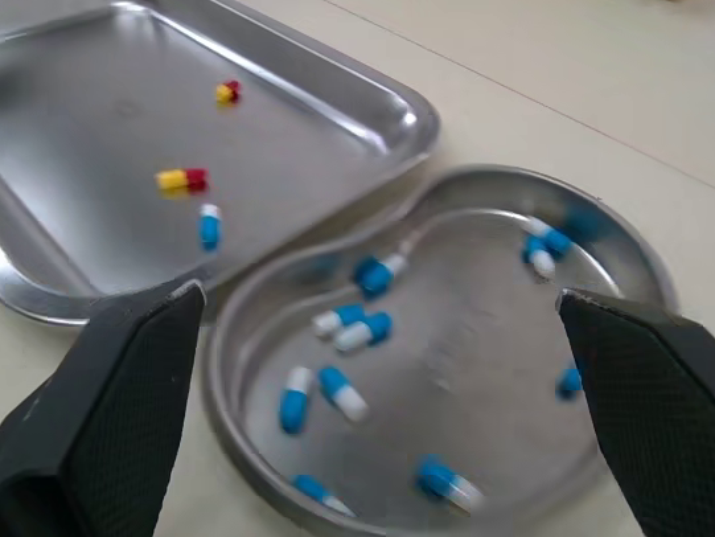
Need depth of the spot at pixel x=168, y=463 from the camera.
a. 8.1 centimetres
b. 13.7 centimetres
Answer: a
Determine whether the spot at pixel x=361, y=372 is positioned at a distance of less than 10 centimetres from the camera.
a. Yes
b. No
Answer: b
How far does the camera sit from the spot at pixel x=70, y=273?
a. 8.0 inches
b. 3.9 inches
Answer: a
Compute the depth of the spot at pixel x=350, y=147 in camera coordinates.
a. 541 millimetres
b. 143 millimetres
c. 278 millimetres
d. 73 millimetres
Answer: c
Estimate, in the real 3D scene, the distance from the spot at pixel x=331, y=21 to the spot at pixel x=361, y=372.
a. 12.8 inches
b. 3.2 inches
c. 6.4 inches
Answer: a
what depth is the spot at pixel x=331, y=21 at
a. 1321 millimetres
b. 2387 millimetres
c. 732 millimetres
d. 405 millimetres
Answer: d
